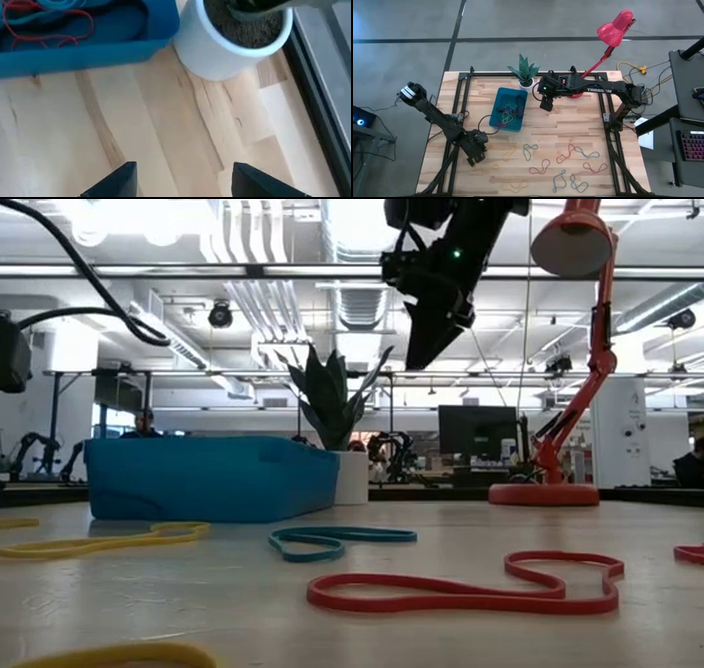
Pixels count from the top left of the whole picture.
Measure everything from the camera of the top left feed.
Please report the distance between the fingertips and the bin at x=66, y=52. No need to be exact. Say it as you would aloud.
sixteen centimetres

